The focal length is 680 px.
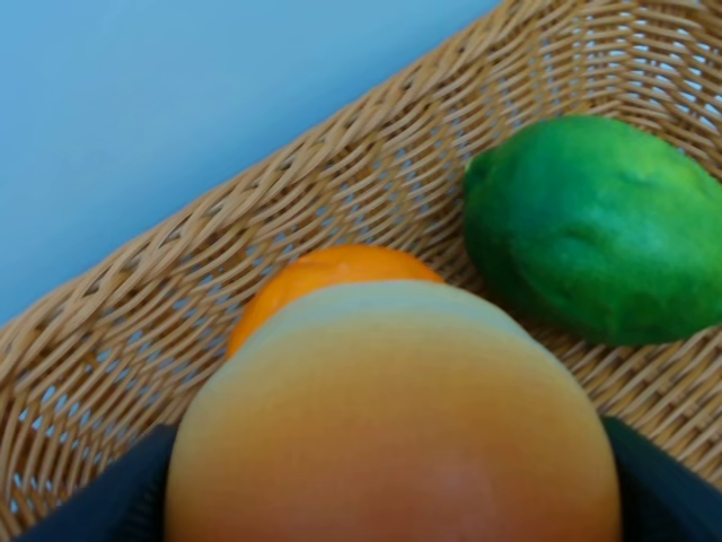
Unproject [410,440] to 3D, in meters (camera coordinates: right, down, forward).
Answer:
(0.006, 0.020, 0.080)

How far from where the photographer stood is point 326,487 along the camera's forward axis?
0.255ft

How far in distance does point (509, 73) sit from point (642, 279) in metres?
0.089

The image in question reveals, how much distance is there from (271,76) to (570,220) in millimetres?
115

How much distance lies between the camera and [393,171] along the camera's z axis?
0.216 metres

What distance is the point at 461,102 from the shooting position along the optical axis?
0.222 m

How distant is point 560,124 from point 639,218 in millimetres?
36

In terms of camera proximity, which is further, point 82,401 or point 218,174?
point 218,174

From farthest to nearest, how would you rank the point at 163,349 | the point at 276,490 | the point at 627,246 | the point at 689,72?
the point at 689,72, the point at 163,349, the point at 627,246, the point at 276,490

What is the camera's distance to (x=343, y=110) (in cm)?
20.7

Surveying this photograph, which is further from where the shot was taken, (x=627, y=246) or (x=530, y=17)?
(x=530, y=17)

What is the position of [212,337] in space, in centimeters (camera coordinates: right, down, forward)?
(-4.4, 2.0, 20.5)

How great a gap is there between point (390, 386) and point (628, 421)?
5.86 inches

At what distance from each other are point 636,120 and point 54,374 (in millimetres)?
210

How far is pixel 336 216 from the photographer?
0.698 feet

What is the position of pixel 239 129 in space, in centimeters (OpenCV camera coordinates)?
(-4.2, -4.9, 24.0)

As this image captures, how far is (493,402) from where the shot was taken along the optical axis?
0.274 feet

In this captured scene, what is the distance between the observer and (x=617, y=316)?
0.181m

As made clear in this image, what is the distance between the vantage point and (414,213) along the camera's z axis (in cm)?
22.9

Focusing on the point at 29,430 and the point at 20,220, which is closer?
the point at 29,430

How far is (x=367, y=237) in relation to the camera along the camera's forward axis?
0.223 metres

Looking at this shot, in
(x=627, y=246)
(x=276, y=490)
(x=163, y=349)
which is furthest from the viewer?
(x=163, y=349)

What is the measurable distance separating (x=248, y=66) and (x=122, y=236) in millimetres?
73
